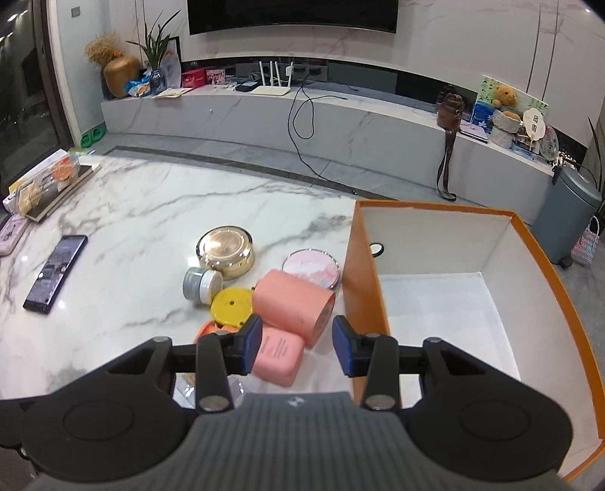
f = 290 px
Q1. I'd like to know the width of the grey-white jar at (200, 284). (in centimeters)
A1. Around 4.3 centimeters, I'd say.

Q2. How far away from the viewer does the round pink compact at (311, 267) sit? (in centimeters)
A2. Maybe 34.7 centimeters.

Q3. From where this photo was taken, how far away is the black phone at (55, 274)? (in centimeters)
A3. Depth: 33.4 centimeters.

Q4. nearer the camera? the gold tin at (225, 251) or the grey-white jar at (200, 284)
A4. It looks like the grey-white jar is nearer.

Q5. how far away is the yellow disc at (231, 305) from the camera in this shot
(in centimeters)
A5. It's roughly 30.1 centimeters from the lens.

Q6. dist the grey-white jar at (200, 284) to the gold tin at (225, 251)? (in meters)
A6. They're about 0.062 meters apart.

